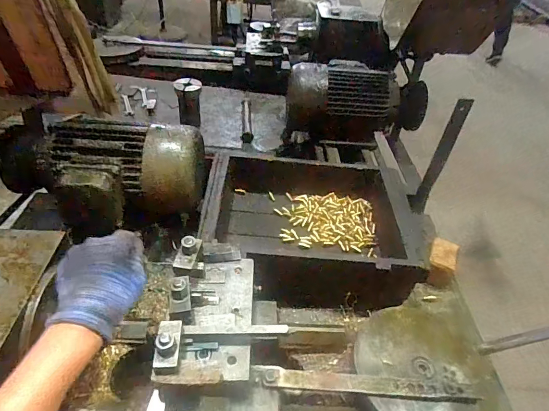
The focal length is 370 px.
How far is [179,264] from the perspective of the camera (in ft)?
1.63

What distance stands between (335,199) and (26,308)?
683 mm

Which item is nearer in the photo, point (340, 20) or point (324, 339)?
point (324, 339)

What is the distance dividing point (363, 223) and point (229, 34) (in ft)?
7.43

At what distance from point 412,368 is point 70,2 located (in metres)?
0.80

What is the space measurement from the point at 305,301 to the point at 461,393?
0.34 metres

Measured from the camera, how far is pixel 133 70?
47.74 inches

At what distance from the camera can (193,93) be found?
0.93 m

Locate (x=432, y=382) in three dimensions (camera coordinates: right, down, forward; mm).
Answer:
(210, 236, 495)

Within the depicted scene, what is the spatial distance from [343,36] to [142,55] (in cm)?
67.0

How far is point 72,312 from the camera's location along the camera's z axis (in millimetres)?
328

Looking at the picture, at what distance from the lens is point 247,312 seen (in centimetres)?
49.4

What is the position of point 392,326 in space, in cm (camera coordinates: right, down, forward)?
(17.6, 18.2, 55.8)

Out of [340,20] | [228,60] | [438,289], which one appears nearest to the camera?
[438,289]

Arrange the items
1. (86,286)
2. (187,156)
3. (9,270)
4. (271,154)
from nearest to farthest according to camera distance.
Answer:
(86,286) → (9,270) → (187,156) → (271,154)

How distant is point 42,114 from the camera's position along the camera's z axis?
32.77 inches

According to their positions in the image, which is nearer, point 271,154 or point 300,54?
point 271,154

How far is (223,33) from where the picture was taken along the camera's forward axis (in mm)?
2683

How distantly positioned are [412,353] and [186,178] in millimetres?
460

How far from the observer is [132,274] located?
1.216 feet

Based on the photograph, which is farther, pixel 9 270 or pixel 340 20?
pixel 340 20

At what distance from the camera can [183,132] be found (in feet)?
2.22

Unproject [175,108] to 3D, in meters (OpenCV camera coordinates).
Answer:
(-0.265, -0.261, 1.000)
